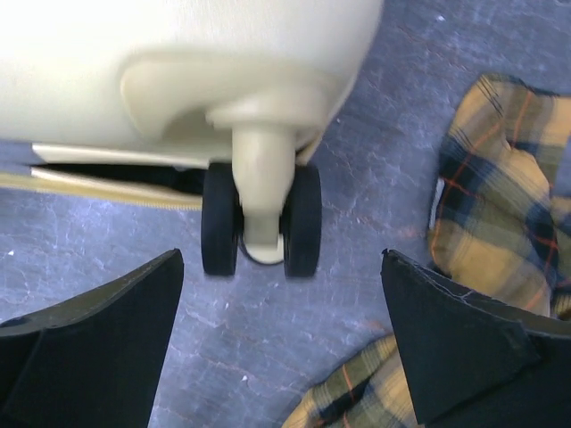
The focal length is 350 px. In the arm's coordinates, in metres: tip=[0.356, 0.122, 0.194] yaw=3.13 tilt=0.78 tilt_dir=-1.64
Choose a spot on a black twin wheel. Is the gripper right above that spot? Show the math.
Black twin wheel: pixel (223, 218)
Where the gripper would land: (281, 254)
Offset right in the image ≈ -0.023 m
Offset up in the image ≈ 0.016 m
Image right, in the arm's axes = (cos(yaw), sin(yaw)) = (cos(3.13), sin(3.13)) = (-1.000, 0.012)
Image up, in the arm's axes = (-sin(yaw), cos(yaw)) = (-0.012, -1.000)
Move = offset right × image right + offset up × image up = -0.023 × (-1.000, 0.012) + 0.016 × (-0.012, -1.000) = (0.023, -0.016) m
Goal = tip + move = (0.356, 0.122) + (0.023, -0.016) = (0.379, 0.106) m
Length of the move = √(0.023² + (-0.016)²) = 0.028 m
Lined up (within 0.02 m)? 0.028 ≥ 0.02, so no
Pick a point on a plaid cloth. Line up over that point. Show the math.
Plaid cloth: pixel (500, 227)
Where the gripper would land: (281, 254)
Offset right in the image ≈ 0.193 m
Offset up in the image ≈ -0.010 m (measured parallel to the ground, though from here the point appears above the landing spot)
Image right, in the arm's axes = (cos(yaw), sin(yaw)) = (cos(3.13), sin(3.13)) = (-1.000, 0.012)
Image up, in the arm's axes = (-sin(yaw), cos(yaw)) = (-0.012, -1.000)
Move = offset right × image right + offset up × image up = 0.193 × (-1.000, 0.012) + (-0.010) × (-0.012, -1.000) = (-0.193, 0.012) m
Goal = tip + move = (0.356, 0.122) + (-0.193, 0.012) = (0.163, 0.134) m
Length of the move = √((-0.193)² + 0.012²) = 0.193 m
Lined up before moving (within 0.02 m)? 0.193 ≥ 0.02, so no
